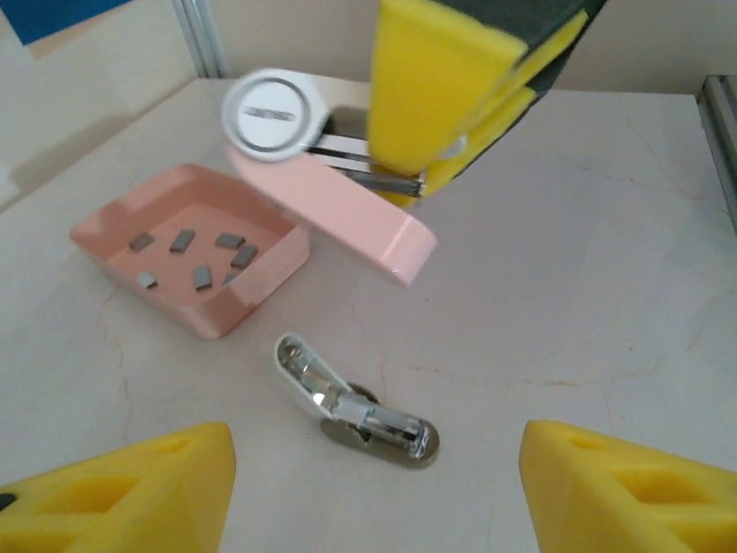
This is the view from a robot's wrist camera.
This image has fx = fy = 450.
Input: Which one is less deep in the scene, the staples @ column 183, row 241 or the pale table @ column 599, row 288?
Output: pale table
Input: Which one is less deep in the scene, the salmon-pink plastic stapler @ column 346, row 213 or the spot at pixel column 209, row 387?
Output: salmon-pink plastic stapler @ column 346, row 213
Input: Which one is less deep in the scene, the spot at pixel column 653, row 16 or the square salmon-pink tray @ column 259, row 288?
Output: square salmon-pink tray @ column 259, row 288
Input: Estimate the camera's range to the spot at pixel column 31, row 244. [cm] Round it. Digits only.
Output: 45
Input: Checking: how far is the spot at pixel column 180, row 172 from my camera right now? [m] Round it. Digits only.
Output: 0.44
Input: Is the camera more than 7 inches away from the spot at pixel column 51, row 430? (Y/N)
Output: Y.
